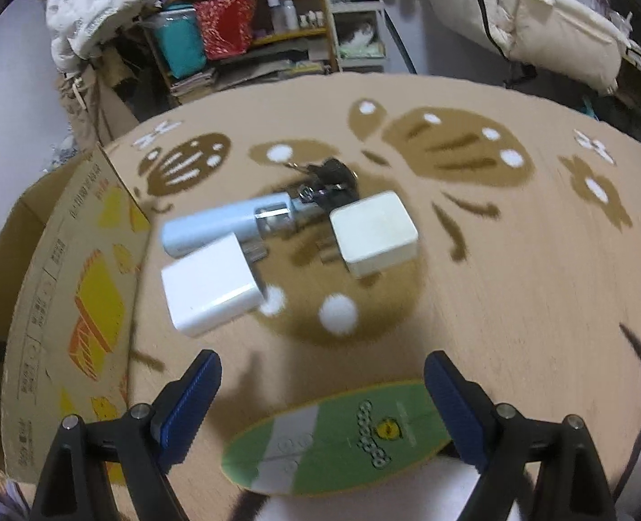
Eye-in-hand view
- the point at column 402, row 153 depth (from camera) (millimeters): 247
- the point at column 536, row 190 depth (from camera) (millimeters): 201
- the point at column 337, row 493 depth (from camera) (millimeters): 111
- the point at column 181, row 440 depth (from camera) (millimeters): 67
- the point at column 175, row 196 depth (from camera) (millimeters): 264
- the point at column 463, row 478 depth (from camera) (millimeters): 103
